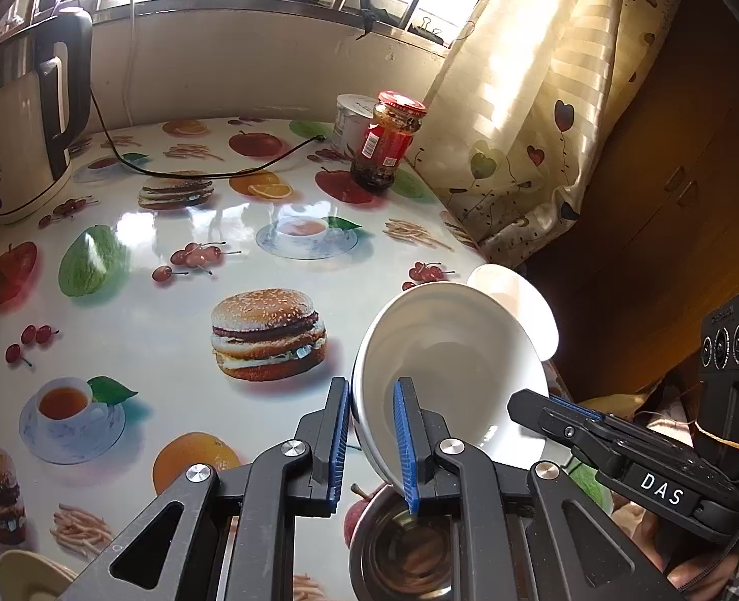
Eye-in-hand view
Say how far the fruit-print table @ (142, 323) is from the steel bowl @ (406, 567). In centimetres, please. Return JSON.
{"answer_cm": 27.3}
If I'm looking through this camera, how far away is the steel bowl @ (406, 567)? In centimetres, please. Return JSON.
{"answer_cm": 16.2}
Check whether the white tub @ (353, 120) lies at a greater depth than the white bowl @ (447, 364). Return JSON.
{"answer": true}
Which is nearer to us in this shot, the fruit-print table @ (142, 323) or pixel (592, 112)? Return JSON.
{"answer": "fruit-print table @ (142, 323)"}
